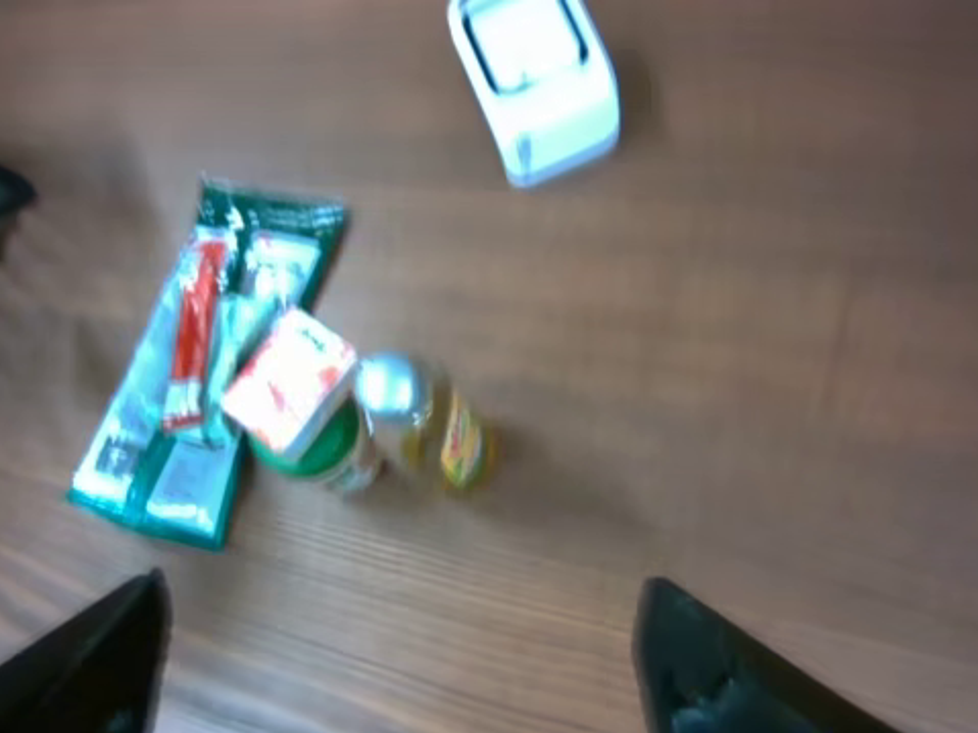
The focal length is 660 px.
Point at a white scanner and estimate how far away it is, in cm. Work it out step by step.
Pixel: (533, 54)
Opposite edges: (478, 98), (604, 49)
Size in pixels = sqrt((604 - 478)**2 + (98 - 49)**2) = 135 px
True size ~ 9.1 cm
Distance = focal length * true size / size in pixels = 660 * 9.1 / 135 = 44.5 cm
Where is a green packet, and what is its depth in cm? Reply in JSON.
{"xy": [156, 478], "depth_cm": 49.9}
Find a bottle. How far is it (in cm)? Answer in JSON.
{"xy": [433, 437], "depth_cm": 34.7}
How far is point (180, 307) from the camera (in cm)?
50.1
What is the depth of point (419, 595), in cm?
42.9
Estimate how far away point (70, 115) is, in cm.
70.5
